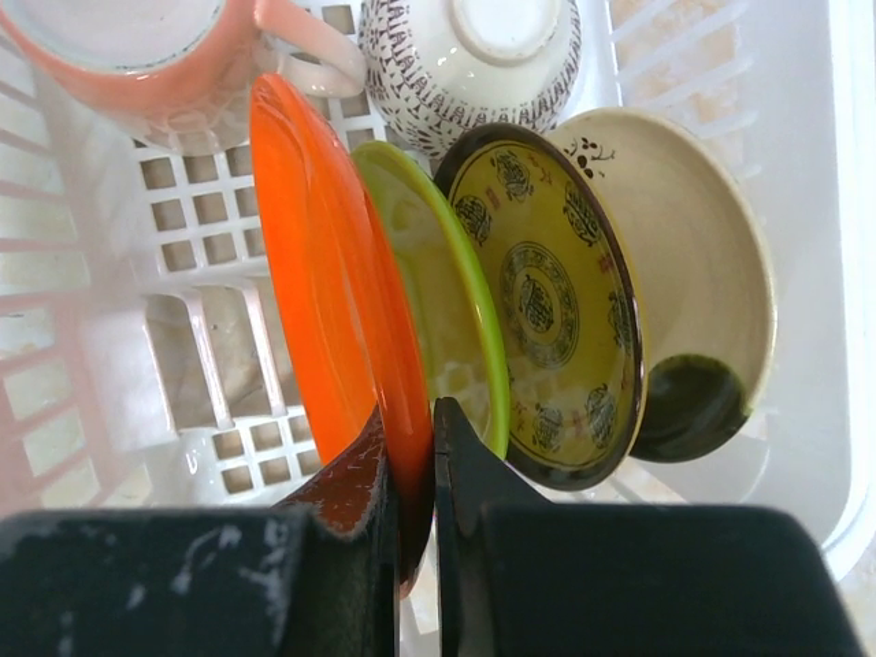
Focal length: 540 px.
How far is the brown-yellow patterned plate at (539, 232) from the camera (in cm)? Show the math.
Actual span ~ 13.2 cm
Opposite edges: (506, 124), (599, 480)
Span in pixels = sqrt((599 - 506)**2 + (480 - 124)**2) = 368 px
Distance = focal length * actual span / span in pixels = 540 * 13.2 / 368 = 19.4 cm
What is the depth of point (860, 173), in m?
0.180
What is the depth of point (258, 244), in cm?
26.9
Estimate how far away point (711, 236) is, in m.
0.181
